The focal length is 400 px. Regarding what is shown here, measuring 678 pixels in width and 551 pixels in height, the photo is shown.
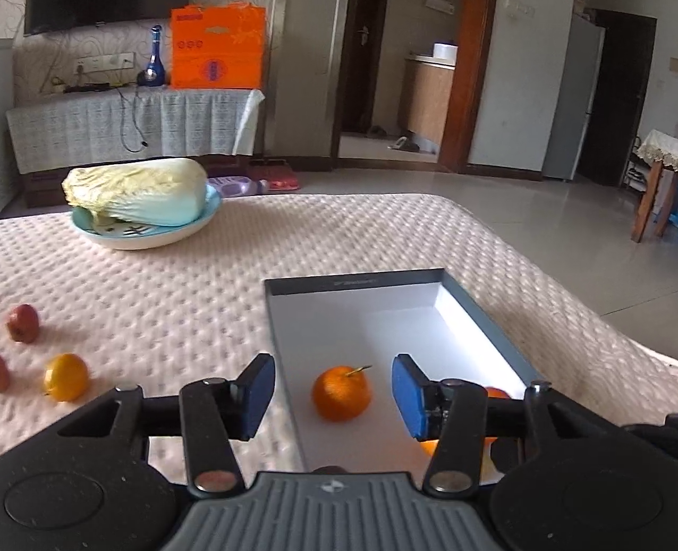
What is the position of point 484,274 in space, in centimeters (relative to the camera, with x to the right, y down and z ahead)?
(17.7, -0.1, 46.1)

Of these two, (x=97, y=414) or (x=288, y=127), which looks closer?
(x=97, y=414)

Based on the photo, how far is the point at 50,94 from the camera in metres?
1.529

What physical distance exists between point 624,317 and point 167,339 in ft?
5.584

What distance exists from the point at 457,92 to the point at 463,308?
8.619 feet

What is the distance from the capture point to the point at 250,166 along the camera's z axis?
1.991 meters

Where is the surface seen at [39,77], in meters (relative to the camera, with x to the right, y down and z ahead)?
(-1.600, -1.051, 1.465)

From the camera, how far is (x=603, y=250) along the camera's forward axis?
6.300ft

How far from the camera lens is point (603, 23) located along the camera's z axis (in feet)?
8.879

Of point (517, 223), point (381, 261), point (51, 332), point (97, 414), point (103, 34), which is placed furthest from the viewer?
point (517, 223)

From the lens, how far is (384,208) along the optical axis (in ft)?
2.007

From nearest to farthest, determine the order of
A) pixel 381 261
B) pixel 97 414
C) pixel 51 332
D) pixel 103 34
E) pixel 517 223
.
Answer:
pixel 97 414
pixel 51 332
pixel 381 261
pixel 103 34
pixel 517 223

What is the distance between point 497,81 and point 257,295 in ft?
8.798

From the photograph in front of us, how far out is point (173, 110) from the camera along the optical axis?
1.506 metres

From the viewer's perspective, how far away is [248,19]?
1367 millimetres

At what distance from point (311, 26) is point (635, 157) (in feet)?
11.369

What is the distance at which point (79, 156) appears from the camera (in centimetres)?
145.9

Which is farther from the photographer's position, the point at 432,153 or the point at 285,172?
the point at 432,153

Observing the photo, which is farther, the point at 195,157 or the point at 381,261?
the point at 195,157

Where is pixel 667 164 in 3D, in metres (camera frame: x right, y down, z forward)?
(2.018, -0.668, 1.742)

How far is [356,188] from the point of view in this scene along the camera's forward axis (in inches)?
84.72

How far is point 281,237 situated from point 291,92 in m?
1.797

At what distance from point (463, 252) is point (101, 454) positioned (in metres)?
0.495
